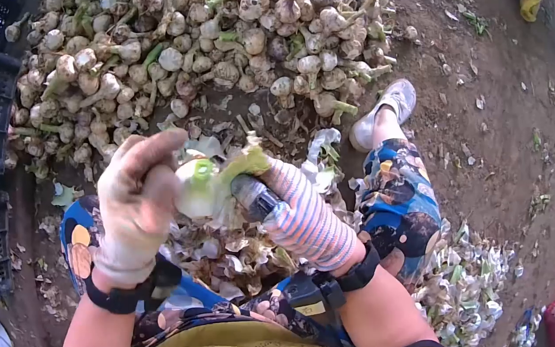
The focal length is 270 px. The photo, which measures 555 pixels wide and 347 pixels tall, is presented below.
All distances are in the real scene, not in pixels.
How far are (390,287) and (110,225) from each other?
279 mm

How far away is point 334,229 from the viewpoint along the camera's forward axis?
0.231 m

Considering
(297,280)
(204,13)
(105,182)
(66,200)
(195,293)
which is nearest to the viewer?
(105,182)

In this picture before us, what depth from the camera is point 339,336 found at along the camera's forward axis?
292mm

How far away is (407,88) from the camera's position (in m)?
0.625

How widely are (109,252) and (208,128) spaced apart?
0.437m

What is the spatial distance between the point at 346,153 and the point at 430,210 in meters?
0.370

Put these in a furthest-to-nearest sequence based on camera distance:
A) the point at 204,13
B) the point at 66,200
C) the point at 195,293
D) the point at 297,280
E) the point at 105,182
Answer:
the point at 66,200, the point at 204,13, the point at 195,293, the point at 297,280, the point at 105,182

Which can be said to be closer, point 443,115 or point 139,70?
point 139,70

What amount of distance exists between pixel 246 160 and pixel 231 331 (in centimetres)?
23.3

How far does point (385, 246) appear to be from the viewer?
305 millimetres

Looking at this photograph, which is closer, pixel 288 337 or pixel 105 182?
pixel 105 182

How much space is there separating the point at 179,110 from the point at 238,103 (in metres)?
0.138

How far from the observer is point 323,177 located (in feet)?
2.025

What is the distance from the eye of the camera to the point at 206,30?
50.9 cm

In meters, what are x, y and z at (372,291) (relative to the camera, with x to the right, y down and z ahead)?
(0.098, 0.120, 0.246)

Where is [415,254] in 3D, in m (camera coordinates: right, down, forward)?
(0.167, 0.097, 0.287)

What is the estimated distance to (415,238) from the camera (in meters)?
0.288

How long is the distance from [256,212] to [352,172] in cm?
48.4

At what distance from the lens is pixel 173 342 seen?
0.297 metres

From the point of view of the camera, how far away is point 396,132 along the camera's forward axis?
0.514m

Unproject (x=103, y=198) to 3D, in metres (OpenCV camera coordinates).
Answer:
(-0.142, 0.022, 0.189)
